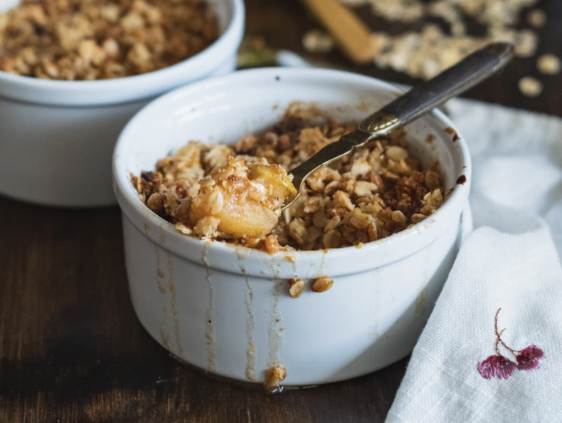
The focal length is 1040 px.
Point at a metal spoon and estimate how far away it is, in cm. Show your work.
Pixel: (411, 107)
Edge pixels: (281, 209), (511, 45)
Apparent size = sqrt((511 - 281)**2 + (209 - 45)**2) = 282 px
True size ~ 8.8 cm
Depth = focal length * true size / apparent size = 1040 * 8.8 / 282 = 32.5 cm
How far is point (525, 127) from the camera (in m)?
0.40
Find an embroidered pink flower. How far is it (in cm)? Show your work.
Pixel: (506, 364)
Edge pixels: (476, 366), (543, 352)
Apparent size = sqrt((543 - 476)**2 + (366 - 352)**2) = 68 px
True size ~ 1.9 cm
Depth = focal length * true size / apparent size = 1040 * 1.9 / 68 = 29.1 cm
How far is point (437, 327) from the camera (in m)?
0.29
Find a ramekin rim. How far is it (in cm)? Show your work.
Pixel: (280, 255)
Edge pixels: (112, 166), (471, 181)
Apparent size = sqrt((471 - 112)**2 + (181 - 166)**2) = 359 px
True size ~ 9.7 cm
Depth = focal length * true size / apparent size = 1040 * 9.7 / 359 = 28.1 cm
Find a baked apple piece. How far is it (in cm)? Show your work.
Pixel: (242, 197)
Edge pixels: (189, 211), (292, 185)
Apparent size = sqrt((292 - 189)**2 + (211 - 185)**2) = 106 px
True size ~ 2.8 cm
Depth = focal length * true size / apparent size = 1040 * 2.8 / 106 = 27.5 cm
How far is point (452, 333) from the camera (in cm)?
28.9
